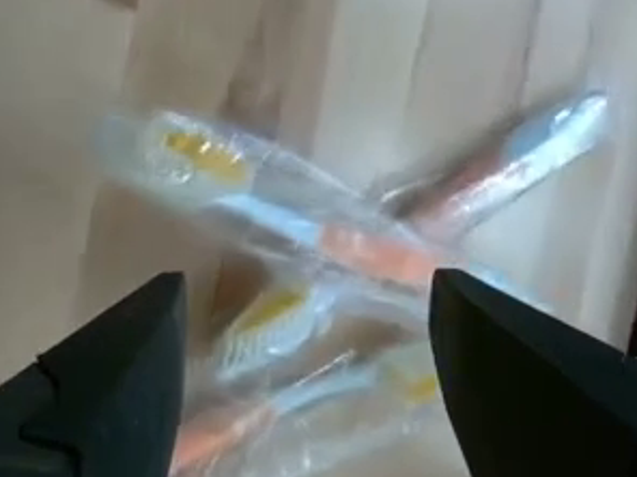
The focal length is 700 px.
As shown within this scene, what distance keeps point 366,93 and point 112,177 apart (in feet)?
0.252

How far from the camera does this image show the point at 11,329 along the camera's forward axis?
0.440 ft

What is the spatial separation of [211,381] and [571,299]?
0.172 metres

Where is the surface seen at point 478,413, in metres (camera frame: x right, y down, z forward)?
(0.021, 0.023, 0.096)

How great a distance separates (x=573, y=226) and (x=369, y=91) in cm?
12.7

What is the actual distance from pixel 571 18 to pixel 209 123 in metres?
0.156

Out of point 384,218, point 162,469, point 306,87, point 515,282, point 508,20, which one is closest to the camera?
point 162,469

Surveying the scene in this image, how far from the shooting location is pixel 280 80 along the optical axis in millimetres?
167

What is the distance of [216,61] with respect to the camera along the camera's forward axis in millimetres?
154

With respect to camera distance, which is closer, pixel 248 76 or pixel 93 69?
pixel 93 69

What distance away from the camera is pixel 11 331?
0.440 feet

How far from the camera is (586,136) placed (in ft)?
0.820

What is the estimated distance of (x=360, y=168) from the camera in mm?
192

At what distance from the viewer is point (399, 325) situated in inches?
8.45

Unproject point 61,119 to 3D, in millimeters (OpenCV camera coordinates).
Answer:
(-50, -23, 132)

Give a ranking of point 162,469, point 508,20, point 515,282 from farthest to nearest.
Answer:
point 515,282 → point 508,20 → point 162,469

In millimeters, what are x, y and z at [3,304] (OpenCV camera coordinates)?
(-61, 13, 132)

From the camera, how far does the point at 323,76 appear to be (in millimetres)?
176

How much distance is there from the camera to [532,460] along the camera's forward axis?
8.3 centimetres

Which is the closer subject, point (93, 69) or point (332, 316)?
point (93, 69)

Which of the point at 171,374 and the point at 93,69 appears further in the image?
the point at 93,69

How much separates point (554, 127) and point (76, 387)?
0.678 ft

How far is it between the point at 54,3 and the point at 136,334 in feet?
0.253
